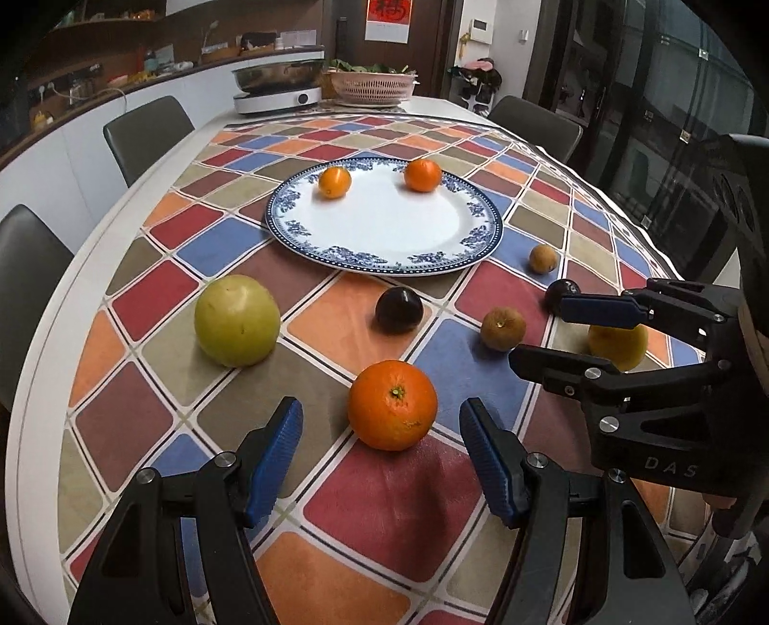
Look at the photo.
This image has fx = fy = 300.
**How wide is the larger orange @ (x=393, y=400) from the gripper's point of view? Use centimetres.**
Around 3.8 cm

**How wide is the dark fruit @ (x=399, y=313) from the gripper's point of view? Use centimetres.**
Around 2.7 cm

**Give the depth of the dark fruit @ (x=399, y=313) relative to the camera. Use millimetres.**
Around 165 mm

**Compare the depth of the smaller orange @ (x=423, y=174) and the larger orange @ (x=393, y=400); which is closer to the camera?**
The larger orange

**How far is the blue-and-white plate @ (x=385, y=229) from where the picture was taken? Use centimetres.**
Around 24.0 cm

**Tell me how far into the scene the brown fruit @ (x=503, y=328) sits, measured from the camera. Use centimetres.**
Around 15.9 cm

